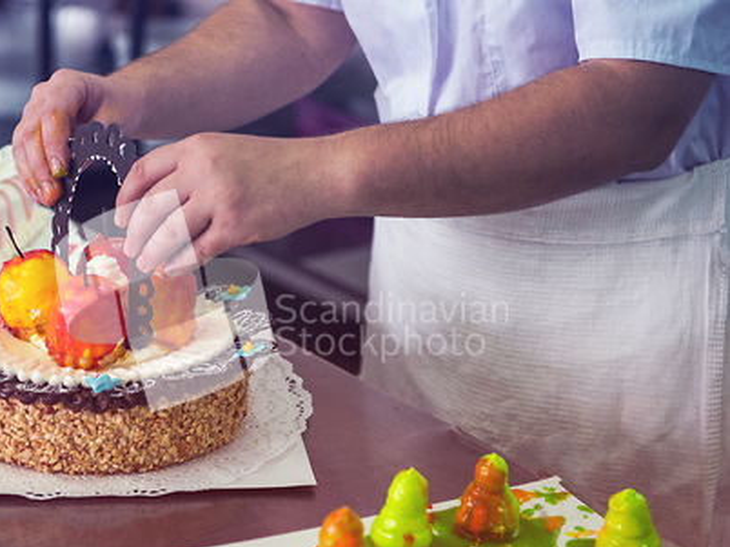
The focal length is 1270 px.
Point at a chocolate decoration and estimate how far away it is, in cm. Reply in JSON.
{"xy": [120, 166], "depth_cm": 95.7}
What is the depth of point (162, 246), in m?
0.936
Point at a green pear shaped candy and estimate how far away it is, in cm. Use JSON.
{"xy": [627, 540], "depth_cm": 84.8}
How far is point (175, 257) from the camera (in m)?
0.953
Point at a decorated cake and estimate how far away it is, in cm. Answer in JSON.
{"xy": [86, 364], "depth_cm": 95.8}
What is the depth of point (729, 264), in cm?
113.4
